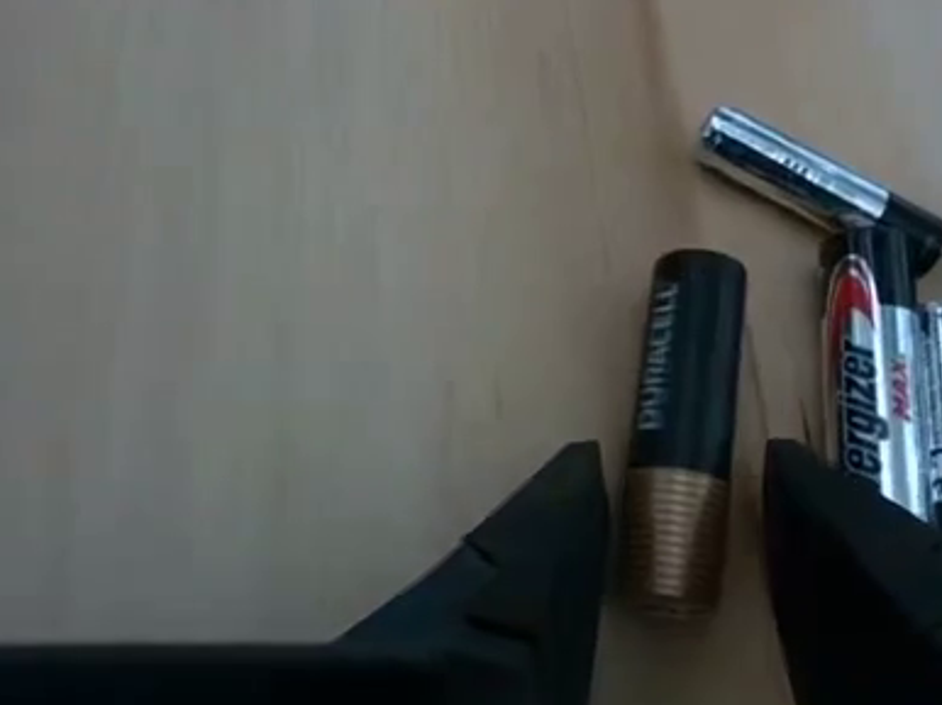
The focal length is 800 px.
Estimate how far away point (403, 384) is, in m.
0.110
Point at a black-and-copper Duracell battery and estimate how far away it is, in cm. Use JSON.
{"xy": [689, 376], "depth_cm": 10.5}
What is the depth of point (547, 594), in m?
0.066
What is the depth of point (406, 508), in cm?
10.4
